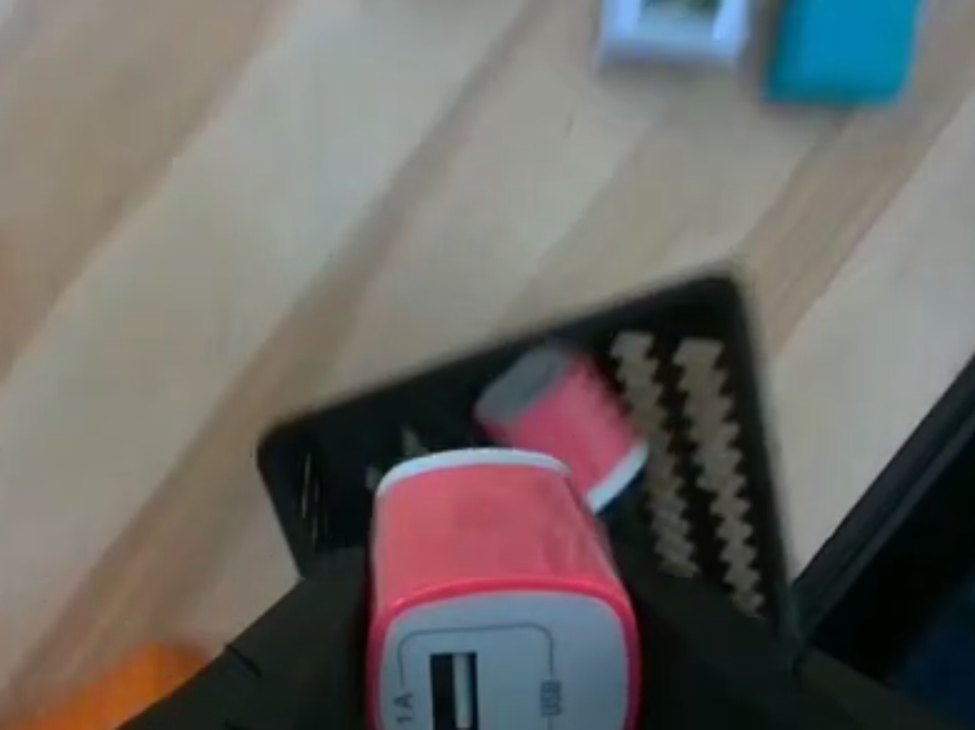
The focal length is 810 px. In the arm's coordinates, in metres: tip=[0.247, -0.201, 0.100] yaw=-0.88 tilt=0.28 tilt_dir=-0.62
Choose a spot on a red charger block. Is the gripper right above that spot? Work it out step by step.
Red charger block: at (493, 626)
Going straight down, the gripper lands at: (494, 576)
Error right in the picture ≈ -0.009 m
Error up in the picture ≈ 0.008 m (as if seen from straight overhead; perspective puts the point's pixel below the landing spot)
Picture right, in the arm's axes = (cos(yaw), sin(yaw)) = (cos(-0.88), sin(-0.88)) = (0.637, -0.771)
Picture up, in the arm's axes = (-sin(yaw), cos(yaw)) = (0.771, 0.637)
Move = error right * picture right + error up * picture up = -0.009 * (0.637, -0.771) + 0.008 * (0.771, 0.637) = (0.000, 0.012) m
Goal = tip + move = (0.247, -0.201) + (0.000, 0.012) = (0.247, -0.189) m
Length of the move = sqrt(0.000^2 + 0.012^2) = 0.012 m
Lined up (within 0.02 m)? 0.012 < 0.02, so yes
